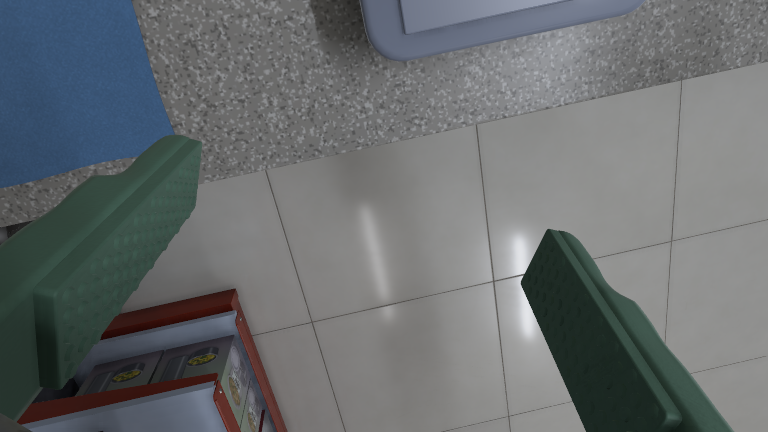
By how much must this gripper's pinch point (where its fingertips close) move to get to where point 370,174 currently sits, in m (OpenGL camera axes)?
(-0.036, 0.119, -1.224)

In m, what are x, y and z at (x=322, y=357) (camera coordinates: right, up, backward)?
(-0.206, -0.473, -1.603)

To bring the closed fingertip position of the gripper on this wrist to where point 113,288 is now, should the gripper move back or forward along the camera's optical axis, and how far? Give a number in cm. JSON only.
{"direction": "back", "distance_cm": 5.1}

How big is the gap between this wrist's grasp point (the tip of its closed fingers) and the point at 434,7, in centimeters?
20.9

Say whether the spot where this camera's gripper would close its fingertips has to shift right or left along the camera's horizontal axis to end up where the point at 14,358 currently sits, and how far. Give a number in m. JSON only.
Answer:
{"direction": "left", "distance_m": 0.053}

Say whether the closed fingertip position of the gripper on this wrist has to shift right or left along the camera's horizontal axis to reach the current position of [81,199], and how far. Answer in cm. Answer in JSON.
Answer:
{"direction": "left", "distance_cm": 5.6}

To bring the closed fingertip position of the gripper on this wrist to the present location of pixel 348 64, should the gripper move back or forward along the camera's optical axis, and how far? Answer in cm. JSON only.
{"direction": "forward", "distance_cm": 23.0}

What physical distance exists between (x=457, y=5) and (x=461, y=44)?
24 mm

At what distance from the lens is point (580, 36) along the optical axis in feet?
1.272

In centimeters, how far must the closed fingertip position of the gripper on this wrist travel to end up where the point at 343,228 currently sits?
128.6

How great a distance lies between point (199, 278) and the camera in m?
1.437

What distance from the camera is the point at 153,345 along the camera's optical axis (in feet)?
4.495

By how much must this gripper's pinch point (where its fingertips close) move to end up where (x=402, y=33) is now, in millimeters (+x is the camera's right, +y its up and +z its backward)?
(15, 119, -165)

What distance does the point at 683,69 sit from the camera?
408 millimetres

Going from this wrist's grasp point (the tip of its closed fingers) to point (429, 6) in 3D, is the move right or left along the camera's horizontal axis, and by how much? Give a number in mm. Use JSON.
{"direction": "right", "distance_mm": 32}

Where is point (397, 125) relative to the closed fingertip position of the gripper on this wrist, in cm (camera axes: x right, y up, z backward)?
(1.4, 7.6, -25.3)

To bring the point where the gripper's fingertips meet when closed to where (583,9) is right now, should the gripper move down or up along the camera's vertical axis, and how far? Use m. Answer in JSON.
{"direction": "up", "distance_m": 0.138}

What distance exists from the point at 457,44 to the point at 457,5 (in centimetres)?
2.4

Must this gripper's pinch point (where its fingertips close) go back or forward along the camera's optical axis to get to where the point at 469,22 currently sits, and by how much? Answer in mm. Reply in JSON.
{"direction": "forward", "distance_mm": 167}

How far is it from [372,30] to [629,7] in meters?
0.173
